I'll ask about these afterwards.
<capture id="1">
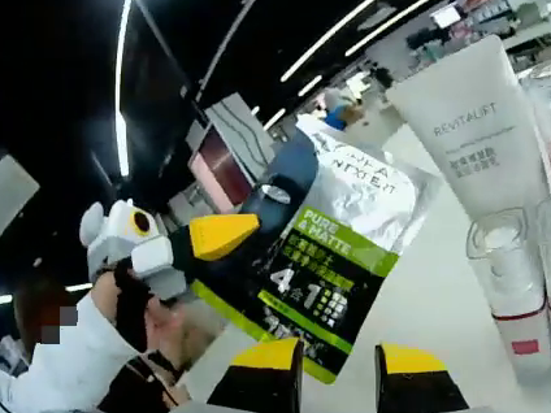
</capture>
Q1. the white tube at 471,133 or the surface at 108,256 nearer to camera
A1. The white tube at 471,133

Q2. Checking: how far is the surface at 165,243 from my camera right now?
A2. 0.18 m

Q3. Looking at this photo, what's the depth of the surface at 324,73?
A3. 4.81 m

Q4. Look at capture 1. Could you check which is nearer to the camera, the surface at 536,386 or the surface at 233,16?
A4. The surface at 536,386

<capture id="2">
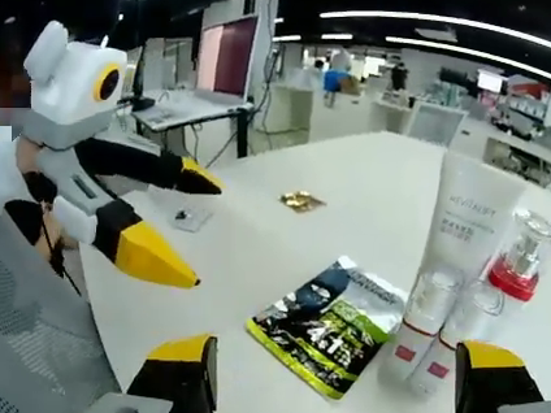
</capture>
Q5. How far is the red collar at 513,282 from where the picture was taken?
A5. 0.12 m

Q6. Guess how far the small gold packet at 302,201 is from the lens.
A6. 0.49 m

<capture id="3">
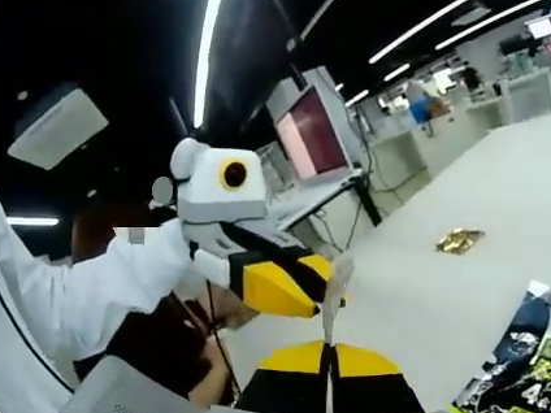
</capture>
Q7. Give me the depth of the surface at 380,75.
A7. 4.66 m

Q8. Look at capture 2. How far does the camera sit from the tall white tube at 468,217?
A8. 0.14 m

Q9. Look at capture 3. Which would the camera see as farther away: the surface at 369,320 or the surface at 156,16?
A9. The surface at 156,16

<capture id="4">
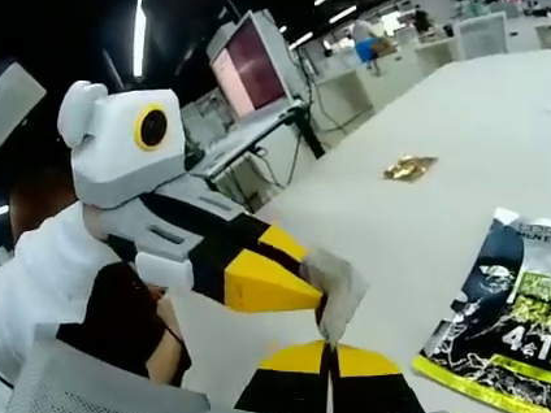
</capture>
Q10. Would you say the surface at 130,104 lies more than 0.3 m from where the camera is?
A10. No

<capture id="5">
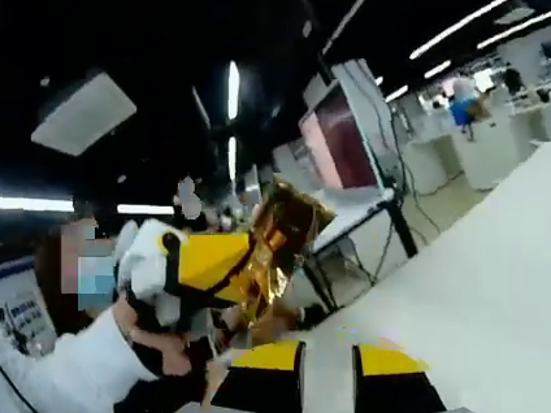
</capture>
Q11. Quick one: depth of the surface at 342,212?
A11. 0.58 m

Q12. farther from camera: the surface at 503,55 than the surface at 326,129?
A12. Yes

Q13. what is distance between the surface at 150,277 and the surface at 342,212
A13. 0.47 m

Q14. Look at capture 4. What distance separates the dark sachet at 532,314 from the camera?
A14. 0.10 m

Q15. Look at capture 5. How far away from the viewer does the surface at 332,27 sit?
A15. 3.33 m

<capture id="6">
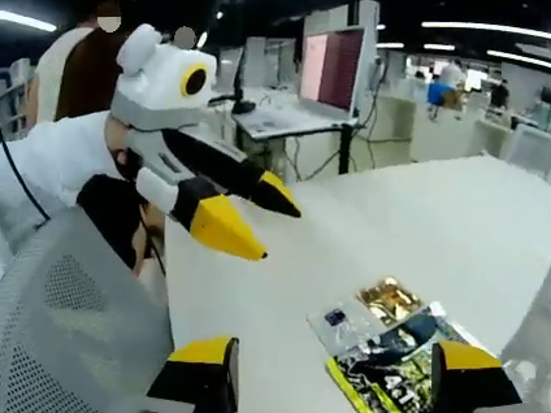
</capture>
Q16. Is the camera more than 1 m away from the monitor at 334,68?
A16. No

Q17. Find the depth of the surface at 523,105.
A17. 3.33 m

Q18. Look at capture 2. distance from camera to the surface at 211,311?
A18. 0.27 m

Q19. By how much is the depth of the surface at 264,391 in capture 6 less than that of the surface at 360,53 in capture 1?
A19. 4.23 m

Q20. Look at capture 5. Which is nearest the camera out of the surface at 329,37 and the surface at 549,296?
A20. The surface at 549,296

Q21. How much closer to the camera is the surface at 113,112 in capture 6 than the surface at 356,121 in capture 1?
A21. 2.46 m

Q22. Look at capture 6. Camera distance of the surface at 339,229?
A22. 0.46 m

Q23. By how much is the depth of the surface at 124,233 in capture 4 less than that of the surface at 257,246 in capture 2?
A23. 0.24 m

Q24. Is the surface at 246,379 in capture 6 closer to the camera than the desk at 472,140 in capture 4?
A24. Yes

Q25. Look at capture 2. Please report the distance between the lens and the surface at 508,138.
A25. 1.79 m

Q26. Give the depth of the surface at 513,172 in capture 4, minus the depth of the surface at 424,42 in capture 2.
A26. -3.64 m

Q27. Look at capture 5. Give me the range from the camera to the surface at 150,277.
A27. 0.16 m

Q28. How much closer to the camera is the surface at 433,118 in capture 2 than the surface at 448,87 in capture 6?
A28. 0.73 m

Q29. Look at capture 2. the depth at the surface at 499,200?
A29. 0.13 m

